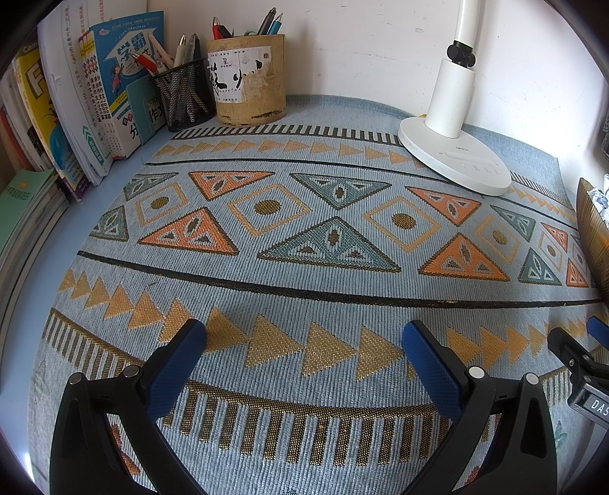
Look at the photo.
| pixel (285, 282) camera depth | 13.1 cm |
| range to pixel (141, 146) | 26.0 cm |
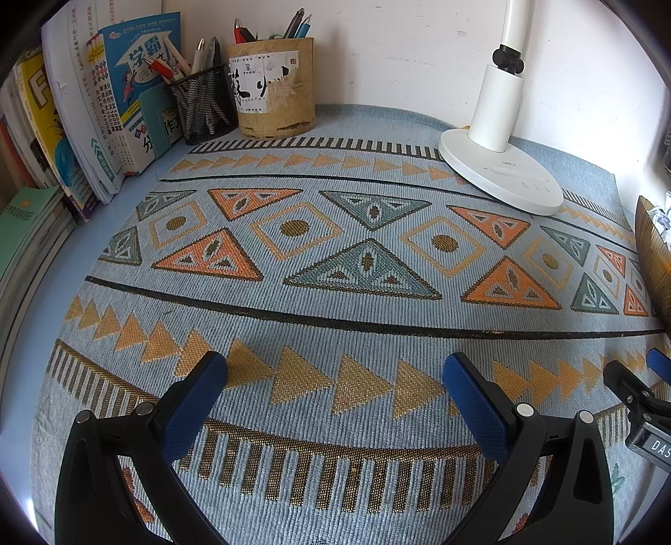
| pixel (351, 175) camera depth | 20.6 cm |
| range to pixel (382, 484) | 8.1 cm |
